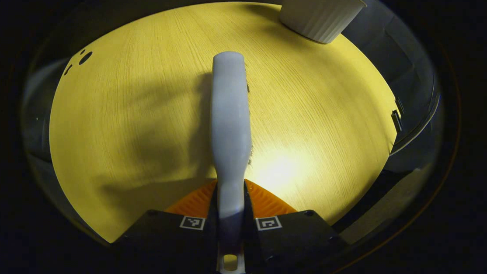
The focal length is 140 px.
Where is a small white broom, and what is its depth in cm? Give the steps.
Location: (229, 117)
Endpoints: (214, 163), (248, 162)
Apparent size = √((248 - 214)² + (163 - 162)²) = 34 px
True size ≈ 2.8 cm
Distance = focal length · true size / apparent size = 140 · 2.8 / 34 = 11.5 cm
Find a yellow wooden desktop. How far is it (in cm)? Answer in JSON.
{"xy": [126, 112], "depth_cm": 15.0}
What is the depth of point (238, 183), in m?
0.105
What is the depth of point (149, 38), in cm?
20.2
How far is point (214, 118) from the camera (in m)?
0.120
